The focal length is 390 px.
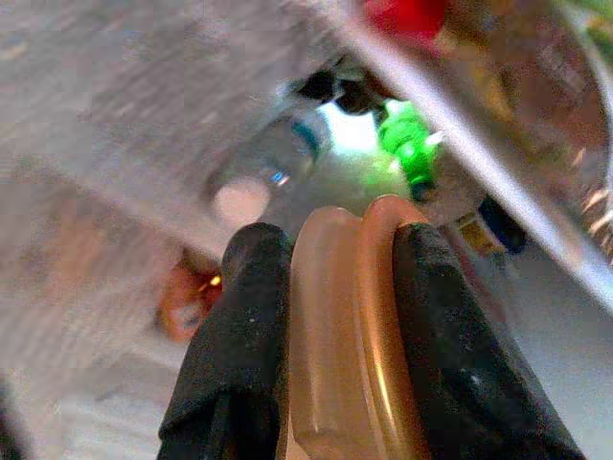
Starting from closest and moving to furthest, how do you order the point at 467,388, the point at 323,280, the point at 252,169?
the point at 467,388 < the point at 323,280 < the point at 252,169

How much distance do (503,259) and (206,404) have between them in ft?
1.789

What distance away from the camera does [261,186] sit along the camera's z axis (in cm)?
24.4

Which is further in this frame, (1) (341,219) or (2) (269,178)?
(2) (269,178)

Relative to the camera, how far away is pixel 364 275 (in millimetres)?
77

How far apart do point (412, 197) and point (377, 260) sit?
15.36 inches

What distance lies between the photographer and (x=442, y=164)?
448 mm

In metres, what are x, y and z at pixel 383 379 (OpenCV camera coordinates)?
(0.012, 0.025, 0.064)

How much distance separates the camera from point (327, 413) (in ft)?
0.216

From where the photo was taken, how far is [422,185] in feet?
1.454

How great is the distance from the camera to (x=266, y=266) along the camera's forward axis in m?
0.078

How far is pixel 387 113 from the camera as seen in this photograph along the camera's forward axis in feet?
1.540

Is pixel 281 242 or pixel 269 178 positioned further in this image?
pixel 269 178

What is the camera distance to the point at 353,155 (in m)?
0.504

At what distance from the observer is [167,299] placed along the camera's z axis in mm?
392

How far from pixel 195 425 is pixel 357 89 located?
424 millimetres

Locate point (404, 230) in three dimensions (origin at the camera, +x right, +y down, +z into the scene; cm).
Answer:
(2.2, 0.0, 9.1)

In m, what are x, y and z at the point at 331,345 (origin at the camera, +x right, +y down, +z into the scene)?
(0.004, 0.021, 0.071)

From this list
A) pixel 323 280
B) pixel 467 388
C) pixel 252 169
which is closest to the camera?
pixel 467 388

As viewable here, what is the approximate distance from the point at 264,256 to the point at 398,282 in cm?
2.8

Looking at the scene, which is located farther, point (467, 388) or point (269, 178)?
point (269, 178)

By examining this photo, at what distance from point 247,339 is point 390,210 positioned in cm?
5.8

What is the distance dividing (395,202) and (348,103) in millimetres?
369
